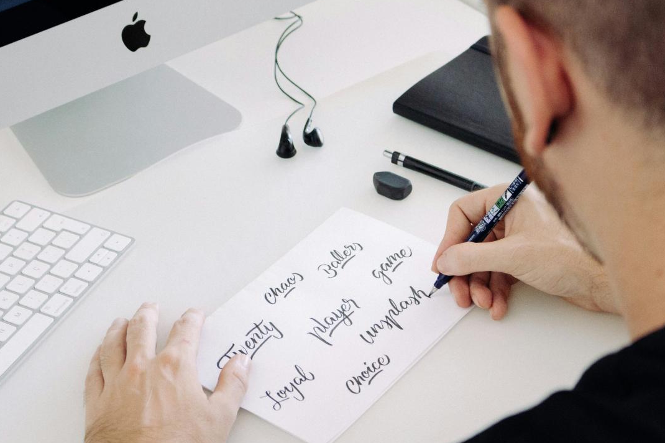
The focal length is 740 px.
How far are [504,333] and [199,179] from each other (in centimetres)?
41

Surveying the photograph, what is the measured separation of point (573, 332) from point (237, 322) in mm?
326

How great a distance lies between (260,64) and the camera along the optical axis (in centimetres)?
110

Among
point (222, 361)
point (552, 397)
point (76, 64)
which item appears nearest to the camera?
point (552, 397)

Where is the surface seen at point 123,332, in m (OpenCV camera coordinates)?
(-0.21, 0.11, 0.73)

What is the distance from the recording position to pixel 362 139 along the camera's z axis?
95 centimetres

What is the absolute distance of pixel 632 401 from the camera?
1.24ft

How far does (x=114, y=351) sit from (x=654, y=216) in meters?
0.50

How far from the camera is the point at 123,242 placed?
815mm

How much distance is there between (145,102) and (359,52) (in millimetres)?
321

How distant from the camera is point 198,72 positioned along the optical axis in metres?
1.10

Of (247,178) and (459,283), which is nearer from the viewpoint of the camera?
(459,283)

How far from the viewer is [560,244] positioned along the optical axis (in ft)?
2.42

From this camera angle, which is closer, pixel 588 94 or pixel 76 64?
pixel 588 94

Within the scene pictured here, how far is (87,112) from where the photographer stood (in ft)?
3.26

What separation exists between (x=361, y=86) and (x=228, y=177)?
0.82 ft

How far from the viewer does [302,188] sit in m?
0.88

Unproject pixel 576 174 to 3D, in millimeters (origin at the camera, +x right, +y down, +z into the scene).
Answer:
(157, -30, 478)

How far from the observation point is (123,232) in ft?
2.78

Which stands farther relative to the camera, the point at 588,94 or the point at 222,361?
the point at 222,361

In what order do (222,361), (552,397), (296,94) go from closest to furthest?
1. (552,397)
2. (222,361)
3. (296,94)

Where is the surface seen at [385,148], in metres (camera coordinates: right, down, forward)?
(0.07, -0.09, 0.93)

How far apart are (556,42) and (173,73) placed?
2.40 ft
